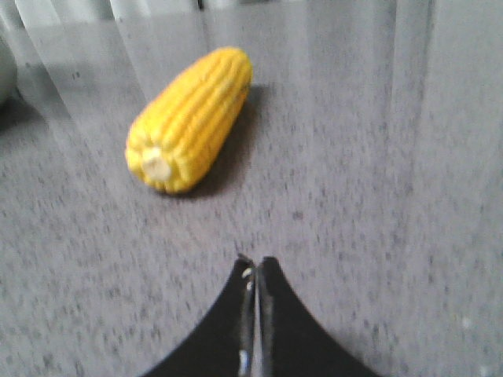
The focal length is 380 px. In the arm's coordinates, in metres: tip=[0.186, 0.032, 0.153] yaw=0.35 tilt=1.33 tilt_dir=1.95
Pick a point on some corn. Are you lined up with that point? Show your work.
Corn: pixel (177, 137)
Spot straight below the gripper: (275, 366)
Offset right in the image ≈ -0.041 m
Offset up in the image ≈ 0.107 m
Image right, in the arm's axes = (cos(yaw), sin(yaw)) = (cos(0.35), sin(0.35)) = (0.939, 0.343)
Image up, in the arm's axes = (-sin(yaw), cos(yaw)) = (-0.343, 0.939)
Move = offset right * image right + offset up * image up = -0.041 * (0.939, 0.343) + 0.107 * (-0.343, 0.939) = (-0.075, 0.086) m
Goal = tip + move = (0.186, 0.032) + (-0.075, 0.086) = (0.111, 0.118) m
Length of the move = sqrt((-0.075)^2 + 0.086^2) = 0.114 m
Lined up (within 0.02 m)? 0.114 >= 0.02, so no
